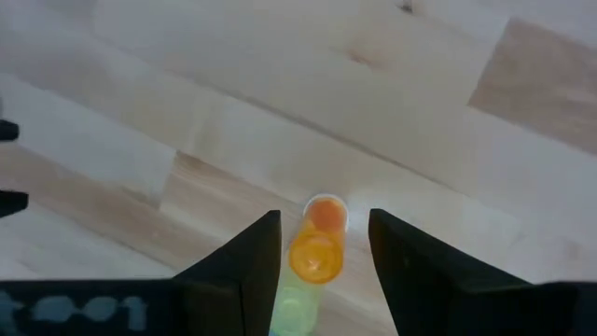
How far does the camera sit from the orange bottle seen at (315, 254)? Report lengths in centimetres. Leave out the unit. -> 12
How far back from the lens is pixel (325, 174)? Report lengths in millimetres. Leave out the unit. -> 176
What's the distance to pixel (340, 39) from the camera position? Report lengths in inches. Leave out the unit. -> 6
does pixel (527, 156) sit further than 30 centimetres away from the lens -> no
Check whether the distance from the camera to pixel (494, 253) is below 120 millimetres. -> no
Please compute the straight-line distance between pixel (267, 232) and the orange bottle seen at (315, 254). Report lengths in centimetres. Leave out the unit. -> 4
